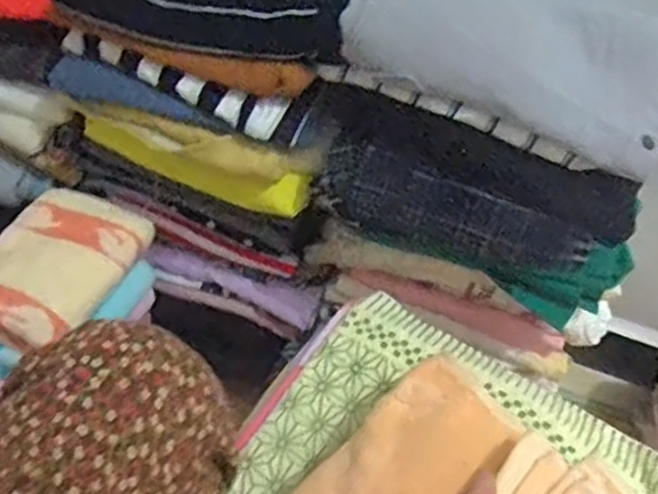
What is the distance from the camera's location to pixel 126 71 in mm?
631

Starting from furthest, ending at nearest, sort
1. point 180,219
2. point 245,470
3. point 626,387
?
point 626,387
point 180,219
point 245,470

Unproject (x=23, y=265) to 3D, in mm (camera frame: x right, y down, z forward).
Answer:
(-292, 17, 686)

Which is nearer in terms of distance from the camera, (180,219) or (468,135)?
(468,135)

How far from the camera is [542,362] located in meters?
0.74

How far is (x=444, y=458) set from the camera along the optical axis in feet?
1.52

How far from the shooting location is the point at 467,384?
1.605 ft

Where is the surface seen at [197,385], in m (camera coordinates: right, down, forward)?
(-0.075, 0.079, 0.413)

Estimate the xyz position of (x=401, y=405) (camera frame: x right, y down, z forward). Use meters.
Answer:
(0.050, 0.108, 0.492)

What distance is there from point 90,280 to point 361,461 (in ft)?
1.14

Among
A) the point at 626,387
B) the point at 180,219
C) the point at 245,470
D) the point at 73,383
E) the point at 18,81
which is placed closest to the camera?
the point at 73,383

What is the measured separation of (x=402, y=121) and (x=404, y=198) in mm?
72

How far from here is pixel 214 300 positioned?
2.621 ft

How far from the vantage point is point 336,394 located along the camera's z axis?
22.43 inches

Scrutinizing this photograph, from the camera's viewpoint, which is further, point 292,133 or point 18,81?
point 18,81

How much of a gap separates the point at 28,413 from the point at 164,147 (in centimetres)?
32.3

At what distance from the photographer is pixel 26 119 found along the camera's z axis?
0.71 meters

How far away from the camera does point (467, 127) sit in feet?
1.86

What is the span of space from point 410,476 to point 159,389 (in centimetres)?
17.4

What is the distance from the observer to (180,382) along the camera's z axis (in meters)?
0.40

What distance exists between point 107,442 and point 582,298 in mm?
427

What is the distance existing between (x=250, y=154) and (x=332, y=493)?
30.5 cm
